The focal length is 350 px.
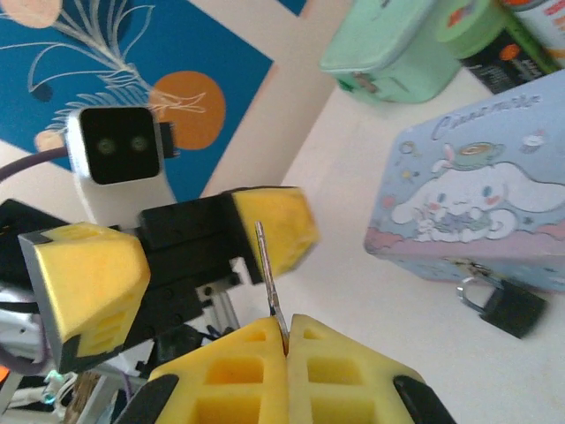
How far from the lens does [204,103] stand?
734mm

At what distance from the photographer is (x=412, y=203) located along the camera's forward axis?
28.1 cm

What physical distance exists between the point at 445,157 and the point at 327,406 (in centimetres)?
25.7

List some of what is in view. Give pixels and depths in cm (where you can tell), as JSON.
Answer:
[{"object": "key", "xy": [269, 283]}, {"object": "light-blue cartoon tin", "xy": [477, 213], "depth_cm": 22.6}, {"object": "padlock", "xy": [508, 307], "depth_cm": 23.2}]

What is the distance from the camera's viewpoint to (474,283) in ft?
0.910

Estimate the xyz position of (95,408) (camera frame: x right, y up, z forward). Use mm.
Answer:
(-462, -498, 860)

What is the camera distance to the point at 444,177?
0.264m

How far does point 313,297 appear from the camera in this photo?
1.536 ft

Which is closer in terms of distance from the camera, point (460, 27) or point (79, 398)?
point (460, 27)

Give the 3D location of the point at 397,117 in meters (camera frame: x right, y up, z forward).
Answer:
(0.169, 0.133, 0.492)

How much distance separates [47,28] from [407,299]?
0.738 m

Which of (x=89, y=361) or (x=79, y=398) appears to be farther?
(x=79, y=398)

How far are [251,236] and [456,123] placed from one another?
0.195 meters

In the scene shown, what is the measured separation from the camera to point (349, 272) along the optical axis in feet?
1.409

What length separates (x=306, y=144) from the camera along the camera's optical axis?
73.8cm

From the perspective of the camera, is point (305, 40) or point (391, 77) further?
point (305, 40)

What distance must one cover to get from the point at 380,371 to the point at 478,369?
0.799ft

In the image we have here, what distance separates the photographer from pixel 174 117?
0.721m
